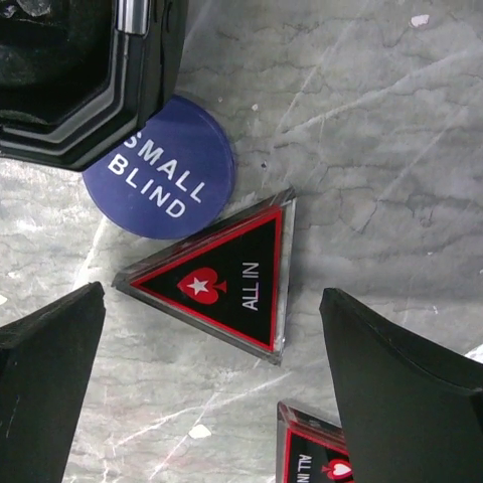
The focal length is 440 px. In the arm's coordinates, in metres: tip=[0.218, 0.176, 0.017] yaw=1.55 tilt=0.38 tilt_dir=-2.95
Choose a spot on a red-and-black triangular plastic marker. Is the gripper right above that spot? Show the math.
Red-and-black triangular plastic marker: at (211, 281)
Spot straight below the gripper: (211, 290)
Offset right in the image: about 0.000 m
Offset up in the image: about 0.004 m
Image right, in the arm's axes = (cos(yaw), sin(yaw)) = (cos(1.55), sin(1.55)) = (0.021, 1.000)
Image up, in the arm's axes = (-sin(yaw), cos(yaw)) = (-1.000, 0.021)
Move = offset right * image right + offset up * image up = 0.000 * (0.021, 1.000) + 0.004 * (-1.000, 0.021) = (-0.004, 0.000) m
New position = tip + move = (0.218, 0.176) + (-0.004, 0.000) = (0.214, 0.176) m
Distance to move = sqrt((-0.004)^2 + 0.000^2) = 0.004 m
Lined up (within 0.02 m)? 0.004 < 0.02, so yes
